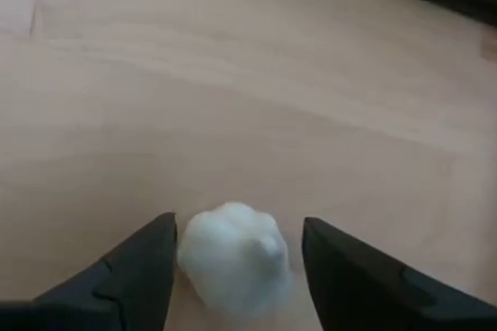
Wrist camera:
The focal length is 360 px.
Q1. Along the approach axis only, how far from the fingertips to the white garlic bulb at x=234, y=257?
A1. 0.6 centimetres

